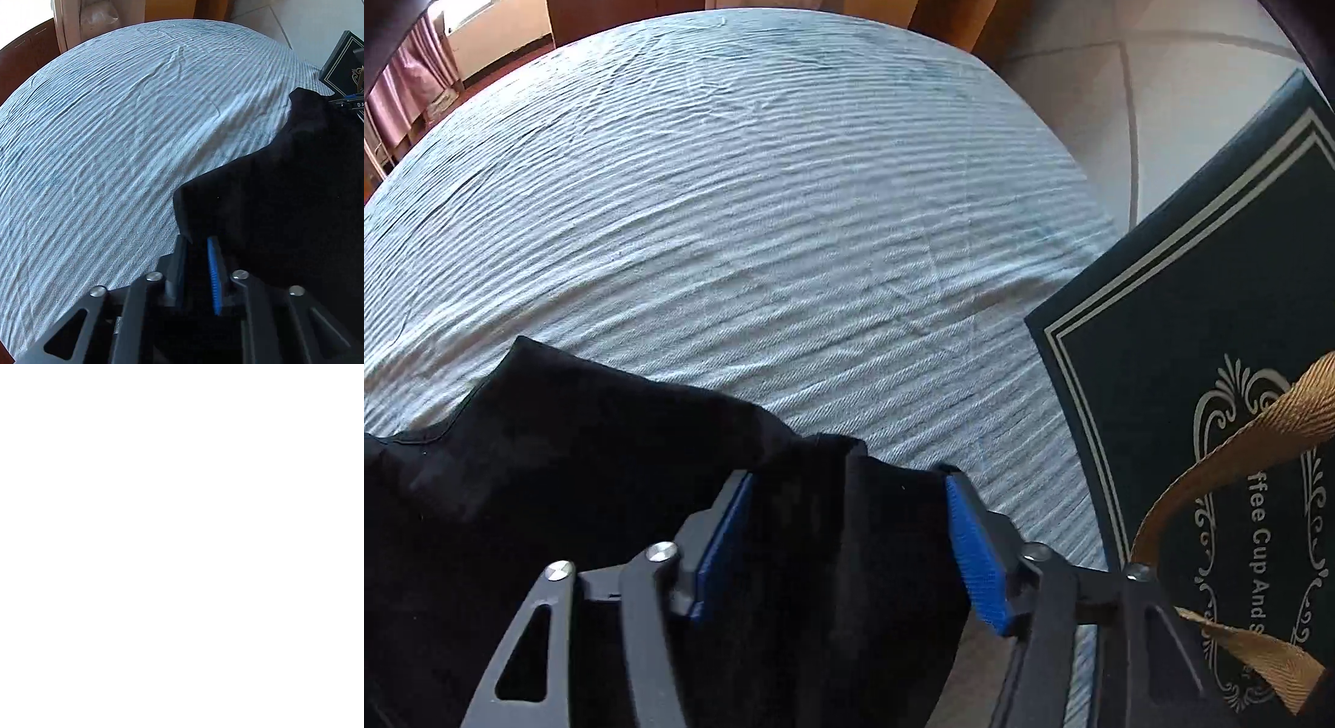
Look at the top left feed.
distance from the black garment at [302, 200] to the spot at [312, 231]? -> About 2.9 cm
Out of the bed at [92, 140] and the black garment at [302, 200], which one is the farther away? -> The bed
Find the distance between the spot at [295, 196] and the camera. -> About 13.8 cm
